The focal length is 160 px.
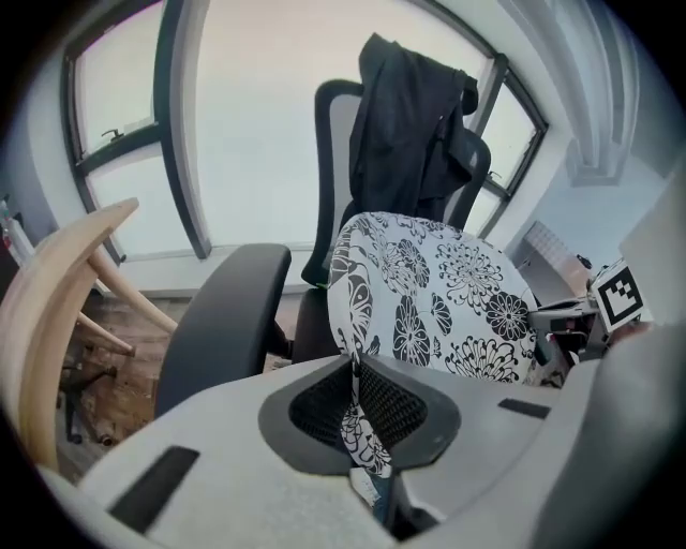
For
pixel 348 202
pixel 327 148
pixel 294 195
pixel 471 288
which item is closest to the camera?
pixel 471 288

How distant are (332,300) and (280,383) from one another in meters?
0.065

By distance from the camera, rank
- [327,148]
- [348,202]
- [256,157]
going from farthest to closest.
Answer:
[256,157] → [348,202] → [327,148]

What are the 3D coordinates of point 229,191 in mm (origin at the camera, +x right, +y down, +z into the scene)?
(-631, -456, 710)

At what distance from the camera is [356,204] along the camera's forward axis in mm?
306

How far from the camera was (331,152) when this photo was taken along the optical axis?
0.819 ft

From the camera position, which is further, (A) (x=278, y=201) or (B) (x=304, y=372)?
(A) (x=278, y=201)

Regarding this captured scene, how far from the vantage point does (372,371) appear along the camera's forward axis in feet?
0.278

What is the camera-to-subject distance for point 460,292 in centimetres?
20.5

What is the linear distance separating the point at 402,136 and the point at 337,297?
314mm

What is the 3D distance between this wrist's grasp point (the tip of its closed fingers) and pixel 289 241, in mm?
998

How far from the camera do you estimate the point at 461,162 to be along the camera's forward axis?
266 millimetres

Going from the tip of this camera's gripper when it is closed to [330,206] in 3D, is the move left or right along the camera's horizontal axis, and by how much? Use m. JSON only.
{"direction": "left", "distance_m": 0.039}

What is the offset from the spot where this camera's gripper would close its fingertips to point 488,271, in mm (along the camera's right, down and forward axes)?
(219, -59, 101)

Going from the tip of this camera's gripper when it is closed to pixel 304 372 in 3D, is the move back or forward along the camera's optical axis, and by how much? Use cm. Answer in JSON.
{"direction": "back", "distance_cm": 2.8}

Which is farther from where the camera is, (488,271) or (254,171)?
(254,171)

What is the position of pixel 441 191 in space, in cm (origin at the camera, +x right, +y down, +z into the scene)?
(20.6, -18.3, 30.0)

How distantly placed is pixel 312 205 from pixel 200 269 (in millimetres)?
707

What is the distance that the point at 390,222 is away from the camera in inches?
7.92

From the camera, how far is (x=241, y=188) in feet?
2.355

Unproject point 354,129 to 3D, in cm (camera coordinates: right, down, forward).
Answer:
(1.4, -26.4, 23.3)

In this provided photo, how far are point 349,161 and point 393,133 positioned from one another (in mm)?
97

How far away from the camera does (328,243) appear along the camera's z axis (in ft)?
1.175

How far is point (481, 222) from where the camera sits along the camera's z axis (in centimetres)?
128.9

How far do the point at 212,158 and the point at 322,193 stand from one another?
791mm

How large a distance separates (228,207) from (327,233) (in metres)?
0.826

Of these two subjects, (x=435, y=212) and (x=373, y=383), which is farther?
(x=435, y=212)
